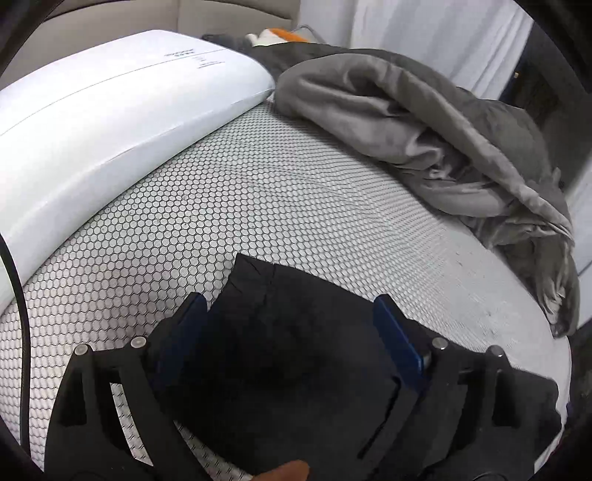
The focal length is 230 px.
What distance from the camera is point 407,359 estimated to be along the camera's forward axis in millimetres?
75

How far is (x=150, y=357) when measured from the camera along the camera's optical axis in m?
0.067

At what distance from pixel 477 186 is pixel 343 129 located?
0.967 ft

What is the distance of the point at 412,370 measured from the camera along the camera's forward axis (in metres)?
0.069

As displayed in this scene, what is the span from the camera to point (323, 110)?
1.318ft

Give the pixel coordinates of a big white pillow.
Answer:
(111, 110)

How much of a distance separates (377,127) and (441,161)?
14.1 cm

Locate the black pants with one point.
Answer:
[296, 355]

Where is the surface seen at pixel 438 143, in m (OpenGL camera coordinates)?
(0.274, 0.171, -0.336)

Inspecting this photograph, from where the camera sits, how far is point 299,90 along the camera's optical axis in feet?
1.309

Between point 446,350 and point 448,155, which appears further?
point 448,155

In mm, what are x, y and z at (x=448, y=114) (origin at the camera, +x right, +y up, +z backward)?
(273, 209, -285)

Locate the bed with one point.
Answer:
(281,207)

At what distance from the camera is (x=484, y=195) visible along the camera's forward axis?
33.1cm

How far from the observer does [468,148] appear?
29.8 centimetres

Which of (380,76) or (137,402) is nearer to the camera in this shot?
(137,402)

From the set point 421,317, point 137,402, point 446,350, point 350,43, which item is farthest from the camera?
point 350,43

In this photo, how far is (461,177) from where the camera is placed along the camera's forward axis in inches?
13.63

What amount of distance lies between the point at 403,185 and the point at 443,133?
0.468 ft

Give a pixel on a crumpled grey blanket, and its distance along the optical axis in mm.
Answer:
(426, 129), 339 mm
